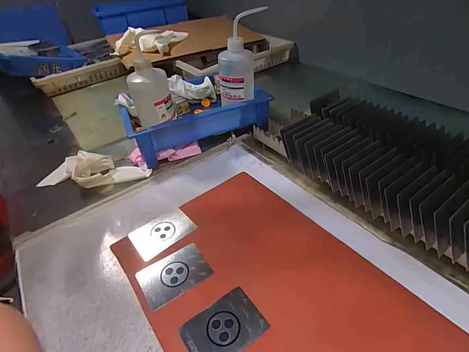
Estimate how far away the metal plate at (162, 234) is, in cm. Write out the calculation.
Edges: (136, 249), (186, 215)
Physical size ≈ 9.3 cm
Size in pixels = √((186 - 136)² + (249 - 215)²) = 60 px
Focal length ≈ 290 px
Depth = focal length · physical size / size in pixels = 290 · 9.3 / 60 = 45.0 cm
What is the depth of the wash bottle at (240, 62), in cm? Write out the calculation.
Edges: (246, 10), (231, 103)
Physical size ≈ 18.7 cm
Size in pixels = √((246 - 231)² + (103 - 10)²) = 94 px
Depth = focal length · physical size / size in pixels = 290 · 18.7 / 94 = 57.7 cm
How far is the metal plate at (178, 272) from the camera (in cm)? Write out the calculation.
Edges: (142, 293), (203, 256)
Physical size ≈ 9.4 cm
Size in pixels = √((203 - 142)² + (293 - 256)²) = 71 px
Depth = focal length · physical size / size in pixels = 290 · 9.4 / 71 = 38.4 cm
